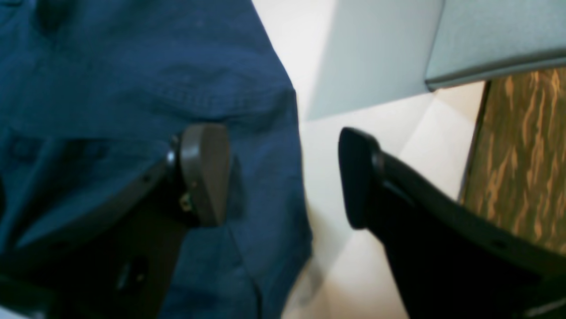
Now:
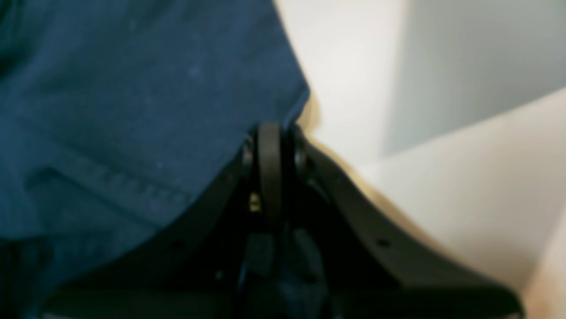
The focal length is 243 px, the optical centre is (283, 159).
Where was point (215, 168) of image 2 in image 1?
[217, 113]
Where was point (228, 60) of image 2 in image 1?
[231, 51]
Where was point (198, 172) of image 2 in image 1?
[207, 114]
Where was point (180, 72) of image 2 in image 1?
[200, 52]
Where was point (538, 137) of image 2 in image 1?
[386, 122]
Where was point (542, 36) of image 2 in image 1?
[395, 70]
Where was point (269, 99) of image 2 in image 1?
[252, 78]
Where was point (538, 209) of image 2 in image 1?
hidden
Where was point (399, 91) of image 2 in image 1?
[321, 86]
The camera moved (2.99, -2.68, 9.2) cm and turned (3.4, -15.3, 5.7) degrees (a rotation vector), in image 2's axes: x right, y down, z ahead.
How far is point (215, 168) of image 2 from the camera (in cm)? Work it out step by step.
In image 1: (217, 113)
Lens distortion: small
Corrected for the turn = (217, 113) rotated by (-3.4, 15.3, -5.7) degrees = (280, 133)
Parallax in x = 280 - 215 = 65 px
Pixels from centre = 280 - 283 = -3 px
Depth = (focal length × move right - pixels from centre × move ahead) / parallax = (243 × 2.99 - (-3) × 9.2) / 65 = (726.57 - (-27.6)) / 65 = 754.17 / 65 = 11.6 cm
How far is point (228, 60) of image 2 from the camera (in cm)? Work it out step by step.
In image 1: (231, 51)
Lens distortion: small
Corrected for the turn = (231, 51) rotated by (-3.4, 15.3, -5.7) degrees = (288, 73)
Parallax in x = 288 - 228 = 60 px
Pixels from centre = 288 - 283 = 5 px
Depth = (focal length × move right - pixels from centre × move ahead) / parallax = (243 × 2.99 - 5 × 9.2) / 60 = (726.57 - 46) / 60 = 680.57 / 60 = 11.3 cm
